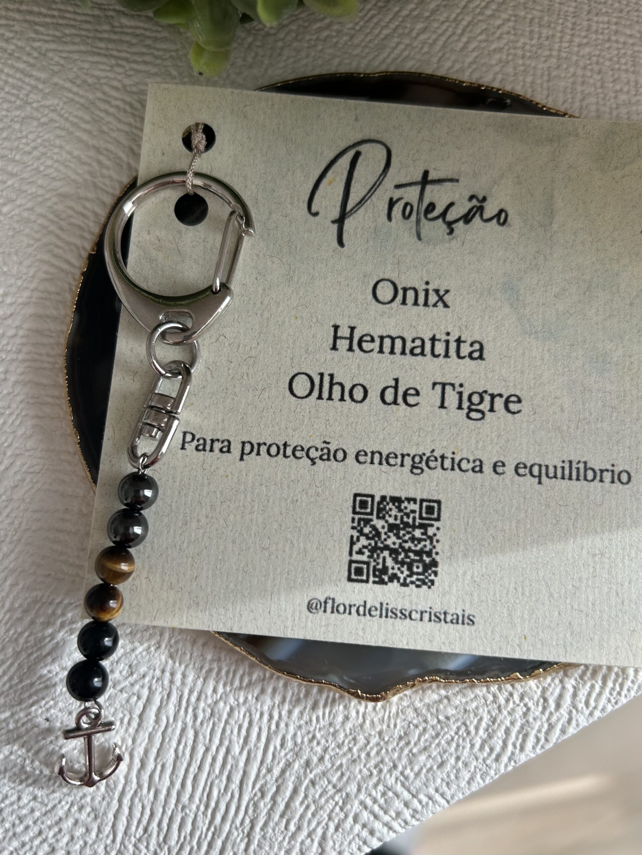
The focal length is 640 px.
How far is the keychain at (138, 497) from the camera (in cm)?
12.5
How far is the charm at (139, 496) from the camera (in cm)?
12.5
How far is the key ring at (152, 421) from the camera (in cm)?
12.5
